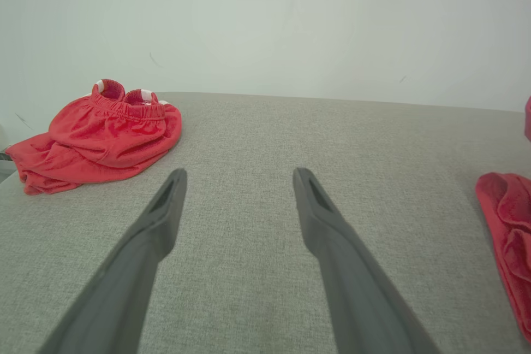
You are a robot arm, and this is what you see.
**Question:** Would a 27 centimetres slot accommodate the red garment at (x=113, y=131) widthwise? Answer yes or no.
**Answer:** Yes.

